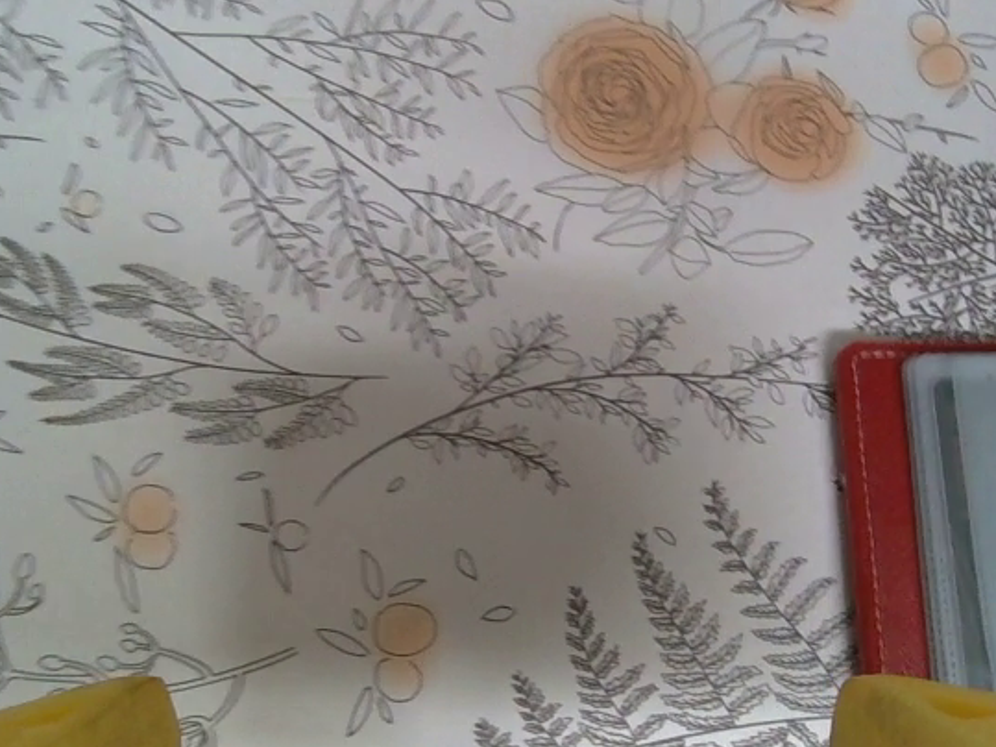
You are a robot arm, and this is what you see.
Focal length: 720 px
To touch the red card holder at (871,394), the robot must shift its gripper 7.5cm to the right, 1.3cm up and 7.6cm forward.
